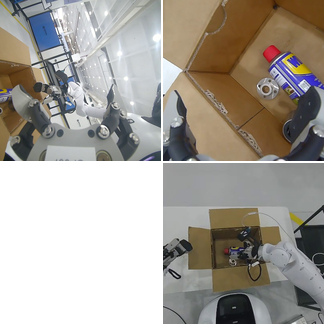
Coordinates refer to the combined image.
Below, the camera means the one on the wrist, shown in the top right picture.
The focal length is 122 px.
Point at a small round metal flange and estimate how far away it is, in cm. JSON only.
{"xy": [267, 88], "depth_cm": 30.7}
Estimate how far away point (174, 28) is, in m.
0.21
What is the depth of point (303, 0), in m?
0.19
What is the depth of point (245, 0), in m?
0.21
